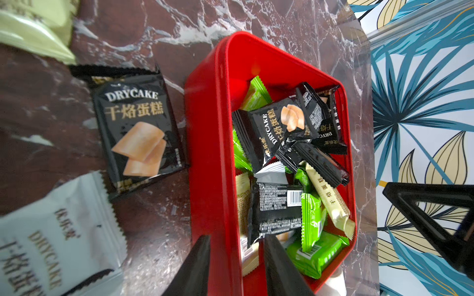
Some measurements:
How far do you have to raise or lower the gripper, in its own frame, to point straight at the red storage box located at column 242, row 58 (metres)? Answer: The gripper's vertical error to the red storage box located at column 242, row 58, expressed in its own frame, is 0.088m up.
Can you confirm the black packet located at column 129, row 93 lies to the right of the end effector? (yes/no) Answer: No.
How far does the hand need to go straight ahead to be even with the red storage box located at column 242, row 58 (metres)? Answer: For the fingertips to be even with the red storage box located at column 242, row 58, the arm must advance 0.083m.
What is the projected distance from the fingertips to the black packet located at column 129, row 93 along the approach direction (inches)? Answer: The forward offset of the black packet located at column 129, row 93 from the gripper's fingertips along the gripper's pointing direction is 1.5in.
